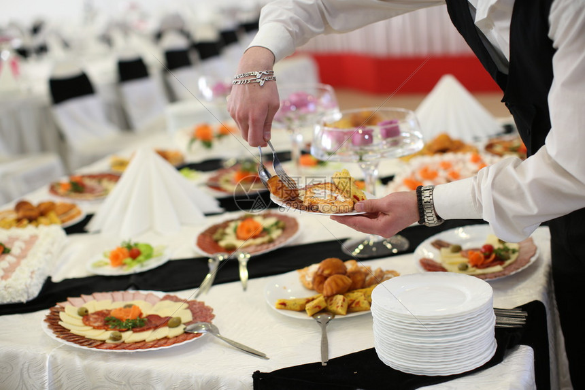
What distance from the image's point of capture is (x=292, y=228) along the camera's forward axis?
2059 millimetres

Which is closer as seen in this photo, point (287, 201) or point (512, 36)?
point (512, 36)

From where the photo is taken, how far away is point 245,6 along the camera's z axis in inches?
445

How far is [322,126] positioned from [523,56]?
2.88ft

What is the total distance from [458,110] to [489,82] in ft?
17.5

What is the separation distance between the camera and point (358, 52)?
9.55m

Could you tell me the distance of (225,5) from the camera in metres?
12.0

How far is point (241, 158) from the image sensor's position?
10.1 feet

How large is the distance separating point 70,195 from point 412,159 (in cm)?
150

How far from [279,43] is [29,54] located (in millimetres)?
8247

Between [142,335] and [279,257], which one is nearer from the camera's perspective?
[142,335]

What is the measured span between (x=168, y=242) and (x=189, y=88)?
4.49 m

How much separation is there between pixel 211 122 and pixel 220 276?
8.07 feet

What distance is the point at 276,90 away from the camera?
4.78 ft

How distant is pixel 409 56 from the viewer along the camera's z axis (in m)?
8.65

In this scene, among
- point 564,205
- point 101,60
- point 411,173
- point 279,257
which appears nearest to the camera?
point 564,205

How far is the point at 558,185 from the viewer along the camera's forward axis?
3.71ft

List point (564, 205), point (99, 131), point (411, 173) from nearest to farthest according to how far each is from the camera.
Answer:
point (564, 205) → point (411, 173) → point (99, 131)

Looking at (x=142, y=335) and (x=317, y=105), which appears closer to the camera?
(x=142, y=335)

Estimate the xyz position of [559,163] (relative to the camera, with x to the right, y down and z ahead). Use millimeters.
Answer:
(497, -59, 1106)

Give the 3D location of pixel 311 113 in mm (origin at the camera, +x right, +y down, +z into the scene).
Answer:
(80, -348, 2535)

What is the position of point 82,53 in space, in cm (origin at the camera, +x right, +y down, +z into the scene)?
(-283, -191, 803)

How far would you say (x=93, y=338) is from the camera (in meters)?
1.44
